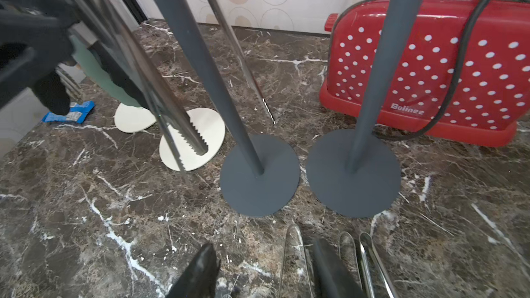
For the red white-dotted metal toaster, what's the left/right correction for the gripper in cm? Answer: right by 25.7
Would a 10 cm advance of the TCP along its approach vector fall short of the red white-dotted metal toaster? Answer: Yep
The red white-dotted metal toaster relative to the end effector axis, up/down, as seen from the wrist camera in cm? Answer: up by 5.1
